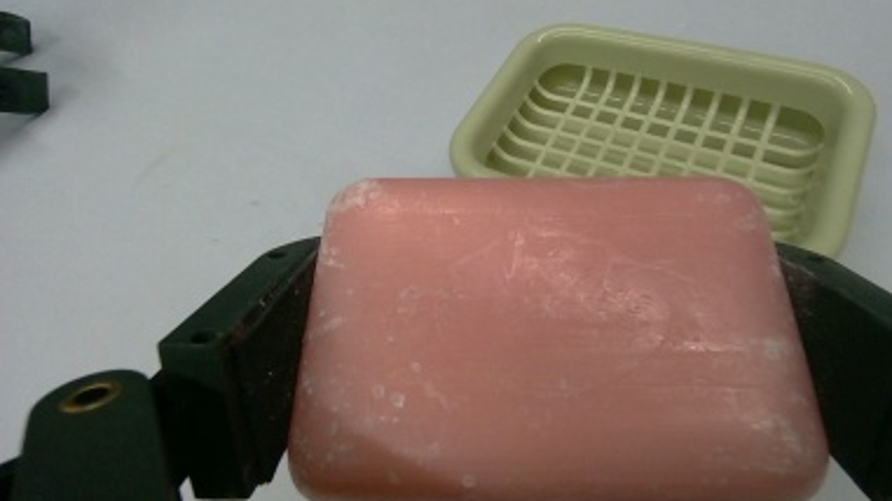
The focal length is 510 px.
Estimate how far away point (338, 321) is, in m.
0.076
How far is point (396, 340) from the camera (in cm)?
7.4
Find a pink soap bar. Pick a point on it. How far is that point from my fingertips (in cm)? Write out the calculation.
Where the fingertips would meet: pixel (535, 277), depth: about 11.2 cm
Pink soap bar: pixel (553, 361), depth: about 7.1 cm
Forward = object depth - fingertip depth = 7.1 - 11.2 = -4.1 cm
Right of the fingertips: about -0.1 cm
Down from the fingertips: about 0.9 cm
Straight-line distance = sqrt(forward^2 + right^2 + down^2) = sqrt((-4.1)^2 + (-0.1)^2 + 0.9^2) = 4.2 cm
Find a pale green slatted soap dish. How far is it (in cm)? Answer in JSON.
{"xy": [607, 101], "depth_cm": 19.9}
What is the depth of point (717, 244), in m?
0.079
